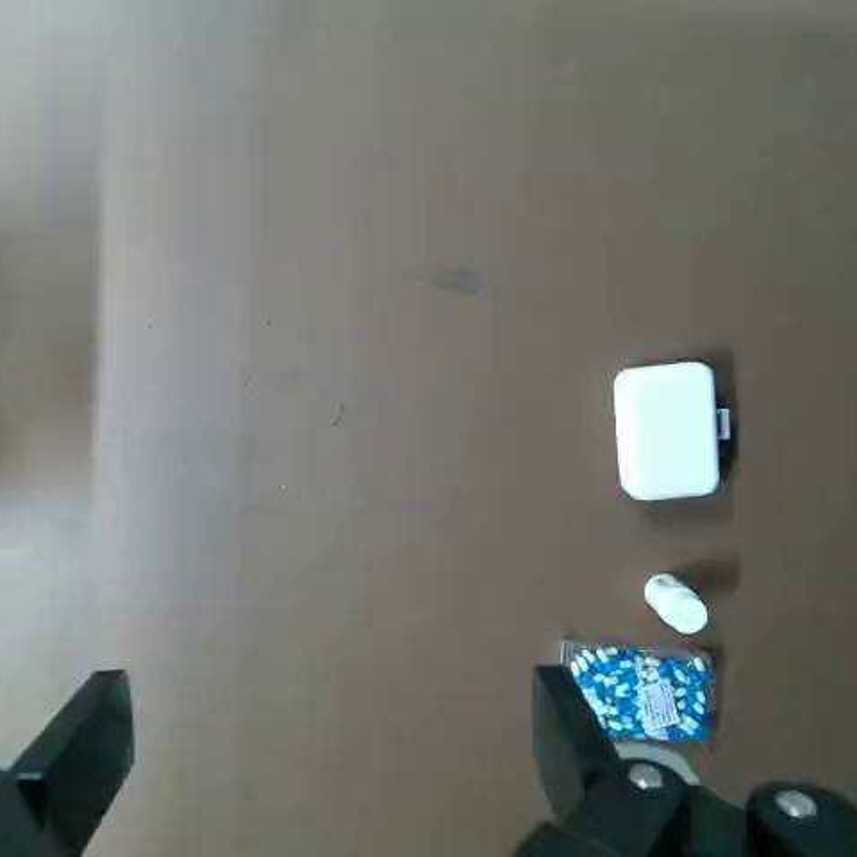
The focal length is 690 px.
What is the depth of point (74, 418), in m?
0.601
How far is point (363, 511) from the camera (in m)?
0.601
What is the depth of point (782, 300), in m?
0.567
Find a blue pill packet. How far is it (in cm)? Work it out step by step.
Pixel: (648, 695)
Endpoints: (633, 737), (640, 648)
Size in pixels = √((640 - 633)² + (737 - 648)²) = 89 px
Actual size ≈ 7.9 cm
Distance from the camera = focal length × actual size / size in pixels = 690 × 7.9 / 89 = 61.2 cm
